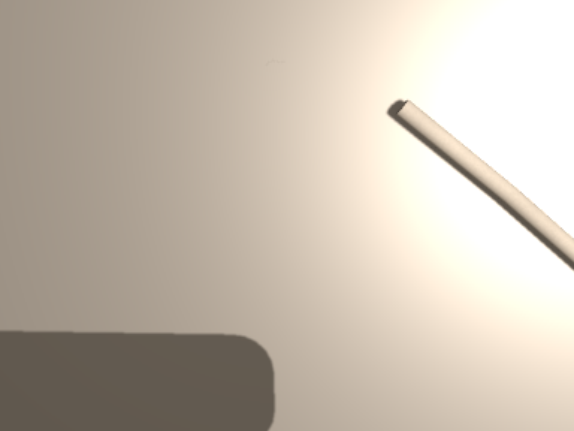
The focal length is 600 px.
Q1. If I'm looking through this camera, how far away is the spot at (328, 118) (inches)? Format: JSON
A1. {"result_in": 7.8}

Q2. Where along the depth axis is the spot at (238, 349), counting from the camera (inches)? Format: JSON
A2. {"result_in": 8.2}

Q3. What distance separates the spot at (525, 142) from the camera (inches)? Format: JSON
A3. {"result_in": 7.8}

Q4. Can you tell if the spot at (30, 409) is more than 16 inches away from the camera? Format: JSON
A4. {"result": false}

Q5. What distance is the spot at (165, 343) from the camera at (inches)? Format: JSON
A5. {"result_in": 8.2}

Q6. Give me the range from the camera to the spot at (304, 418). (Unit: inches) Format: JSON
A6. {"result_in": 8.3}

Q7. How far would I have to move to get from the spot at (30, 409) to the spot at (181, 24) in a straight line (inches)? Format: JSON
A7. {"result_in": 5.7}

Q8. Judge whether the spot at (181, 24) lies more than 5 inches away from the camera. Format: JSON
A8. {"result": true}

